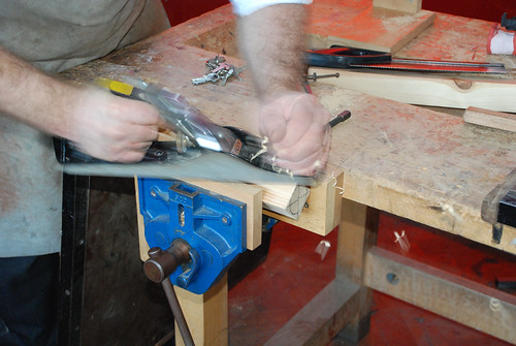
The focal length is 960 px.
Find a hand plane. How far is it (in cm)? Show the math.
Pixel: (187, 149)
Edge pixels: (57, 140), (313, 178)
Span in pixels = √((313 - 57)² + (178 - 140)²) = 259 px
Physical span ≈ 36.0 cm
Distance = focal length × physical span / span in pixels = 960 × 36.0 / 259 = 133.4 cm
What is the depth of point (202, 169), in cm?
133.8
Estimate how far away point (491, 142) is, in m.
1.364
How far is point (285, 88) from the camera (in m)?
1.430
